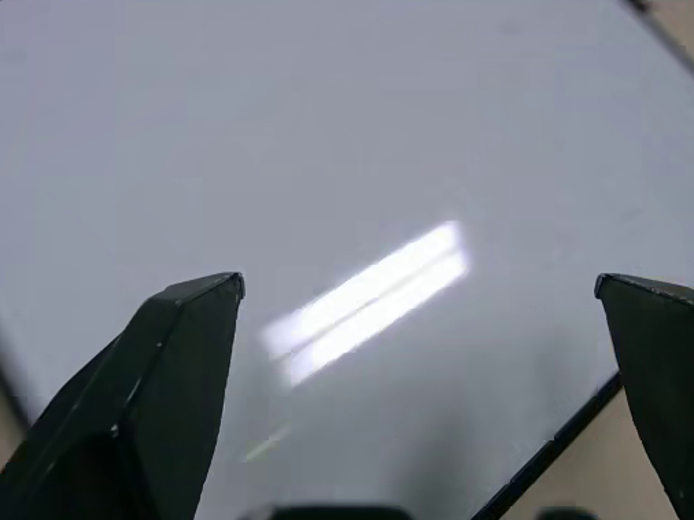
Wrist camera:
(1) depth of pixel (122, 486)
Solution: The depth is 66 millimeters.
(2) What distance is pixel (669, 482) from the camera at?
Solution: Looks like 78 millimeters.
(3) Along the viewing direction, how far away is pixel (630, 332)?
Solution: Somewhere near 92 millimeters.
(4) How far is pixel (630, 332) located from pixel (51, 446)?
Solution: The distance is about 87 millimeters.
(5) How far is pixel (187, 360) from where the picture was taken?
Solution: 78 millimeters.
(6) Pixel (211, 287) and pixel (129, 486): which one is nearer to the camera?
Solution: It looks like pixel (129, 486) is nearer.
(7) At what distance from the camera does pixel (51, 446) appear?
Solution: Close to 60 millimeters.
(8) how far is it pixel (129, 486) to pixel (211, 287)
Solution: It's about 34 millimeters.
